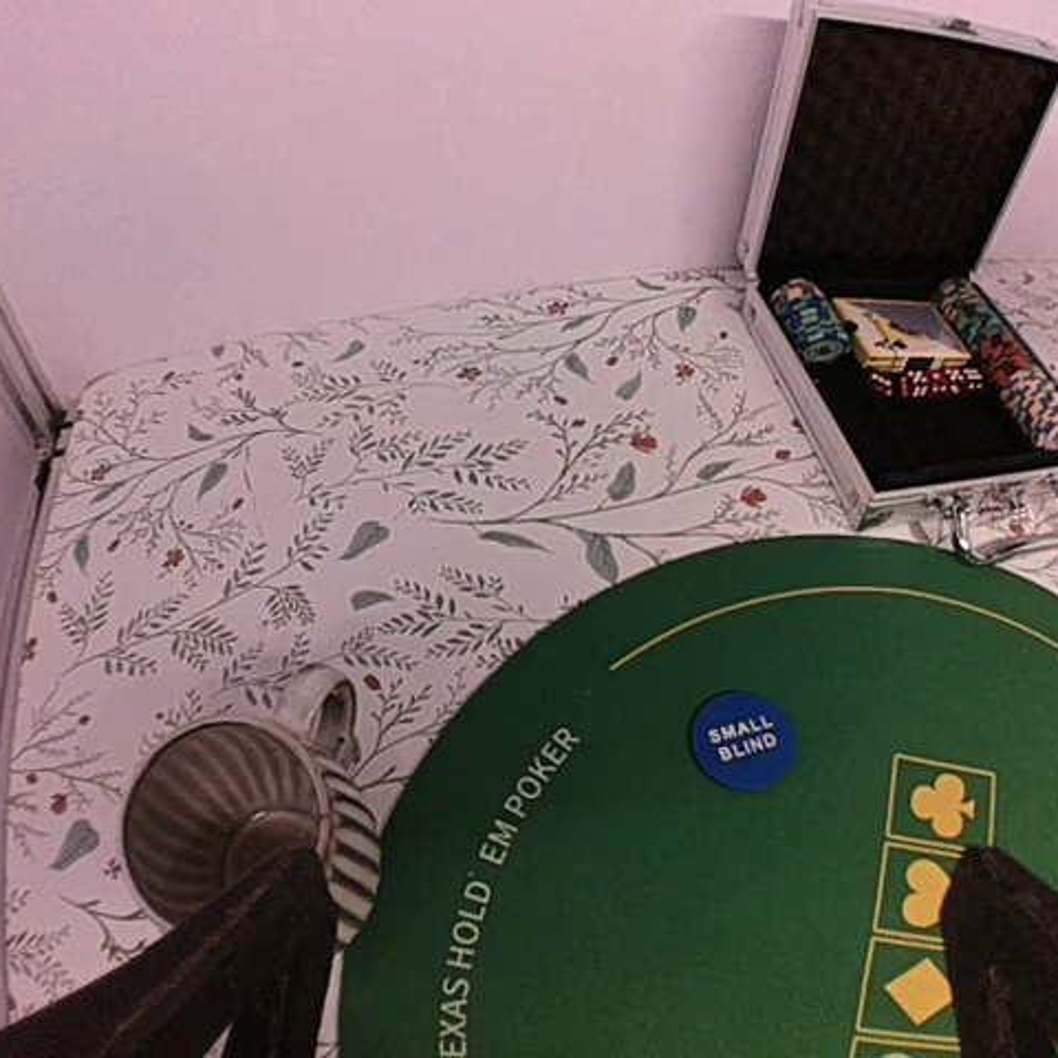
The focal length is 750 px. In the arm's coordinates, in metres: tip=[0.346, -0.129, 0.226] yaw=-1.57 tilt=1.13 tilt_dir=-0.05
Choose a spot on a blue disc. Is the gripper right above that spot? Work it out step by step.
Blue disc: pixel (743, 737)
Going straight down, the gripper lands at: (592, 987)
Offset right in the picture ≈ 0.067 m
Offset up in the picture ≈ 0.114 m
Picture right, in the arm's axes = (cos(yaw), sin(yaw)) = (cos(-1.57), sin(-1.57)) = (0.001, -1.000)
Picture up, in the arm's axes = (-sin(yaw), cos(yaw)) = (1.000, 0.001)
Move = offset right × picture right + offset up × picture up = 0.067 × (0.001, -1.000) + 0.114 × (1.000, 0.001) = (0.114, -0.067) m
New position = tip + move = (0.346, -0.129) + (0.114, -0.067) = (0.460, -0.196) m
Distance to move = √(0.114² + (-0.067)²) = 0.132 m
Lined up (within 0.02 m)? 0.132 ≥ 0.02, so no
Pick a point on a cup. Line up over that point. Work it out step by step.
Cup: pixel (234, 792)
Going straight down, the gripper lands at: (592, 987)
Offset right in the picture ≈ -0.151 m
Offset up in the picture ≈ 0.061 m
Picture right, in the arm's axes = (cos(yaw), sin(yaw)) = (cos(-1.57), sin(-1.57)) = (0.001, -1.000)
Picture up, in the arm's axes = (-sin(yaw), cos(yaw)) = (1.000, 0.001)
Move = offset right × picture right + offset up × picture up = -0.151 × (0.001, -1.000) + 0.061 × (1.000, 0.001) = (0.061, 0.151) m
New position = tip + move = (0.346, -0.129) + (0.061, 0.151) = (0.407, 0.022) m
Distance to move = √(0.061² + 0.151²) = 0.163 m
Lined up already (within 0.02 m)? 0.163 ≥ 0.02, so no
